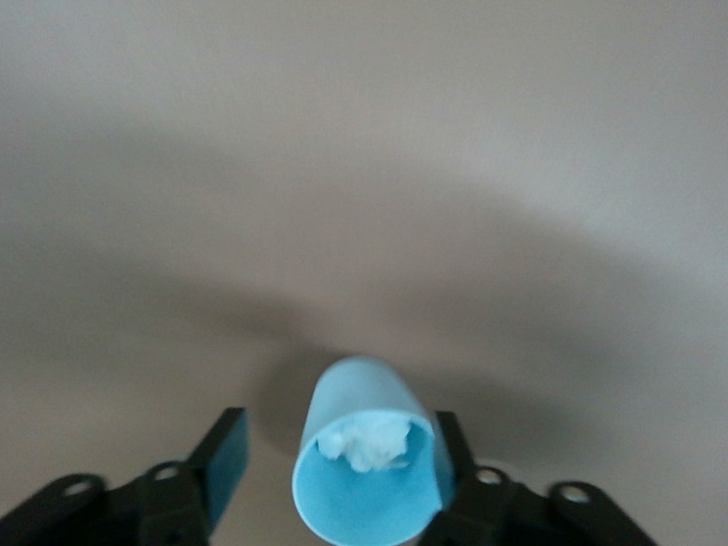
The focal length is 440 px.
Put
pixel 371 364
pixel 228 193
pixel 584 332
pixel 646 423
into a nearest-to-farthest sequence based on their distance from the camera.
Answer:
pixel 228 193
pixel 371 364
pixel 584 332
pixel 646 423

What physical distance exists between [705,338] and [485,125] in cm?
21.2

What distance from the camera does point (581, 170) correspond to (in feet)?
0.85

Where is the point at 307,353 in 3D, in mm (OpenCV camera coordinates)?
(-36, 45, 266)

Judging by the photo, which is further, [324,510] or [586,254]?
[586,254]

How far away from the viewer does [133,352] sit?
255mm

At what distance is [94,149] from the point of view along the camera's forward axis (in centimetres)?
22.7

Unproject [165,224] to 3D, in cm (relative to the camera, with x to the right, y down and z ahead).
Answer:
(-11.0, -2.9, 24.0)

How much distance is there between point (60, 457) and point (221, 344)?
12.2cm

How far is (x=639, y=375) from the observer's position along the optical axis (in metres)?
0.30

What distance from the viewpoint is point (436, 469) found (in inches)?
5.83

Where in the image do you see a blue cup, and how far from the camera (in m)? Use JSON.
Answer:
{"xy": [358, 393], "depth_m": 0.219}

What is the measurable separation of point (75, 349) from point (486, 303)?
0.24 metres

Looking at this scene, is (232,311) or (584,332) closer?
(232,311)

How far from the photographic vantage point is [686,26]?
0.803 feet

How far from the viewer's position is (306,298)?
0.26 m

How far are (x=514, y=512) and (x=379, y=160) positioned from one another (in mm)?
186

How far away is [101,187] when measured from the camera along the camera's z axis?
0.761 feet
